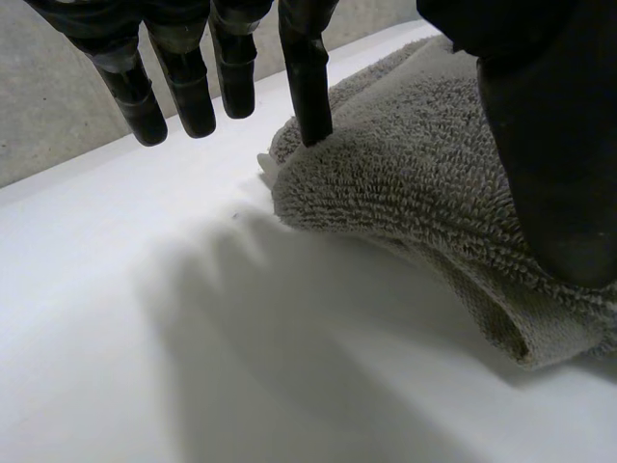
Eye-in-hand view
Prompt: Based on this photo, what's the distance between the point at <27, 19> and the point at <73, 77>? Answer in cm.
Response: 8 centimeters

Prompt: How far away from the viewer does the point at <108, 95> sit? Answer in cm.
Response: 54 centimeters

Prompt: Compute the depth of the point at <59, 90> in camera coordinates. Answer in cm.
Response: 51 centimeters

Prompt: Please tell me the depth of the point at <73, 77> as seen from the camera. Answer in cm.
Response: 52 centimeters

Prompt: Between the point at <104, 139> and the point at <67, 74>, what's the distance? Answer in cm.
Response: 9 centimeters

